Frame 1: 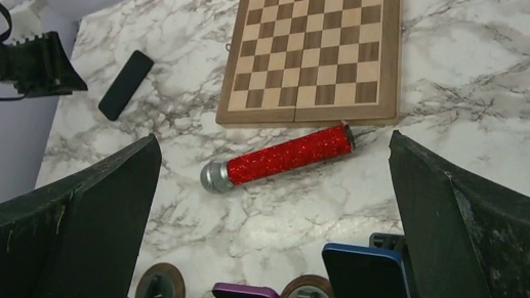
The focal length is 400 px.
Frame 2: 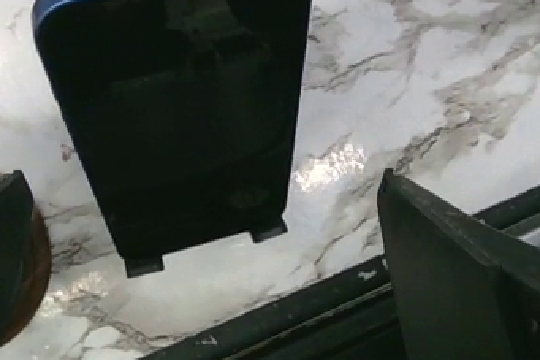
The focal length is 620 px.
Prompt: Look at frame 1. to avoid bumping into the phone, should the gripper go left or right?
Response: left

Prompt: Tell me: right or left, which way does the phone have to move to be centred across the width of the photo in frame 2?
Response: right

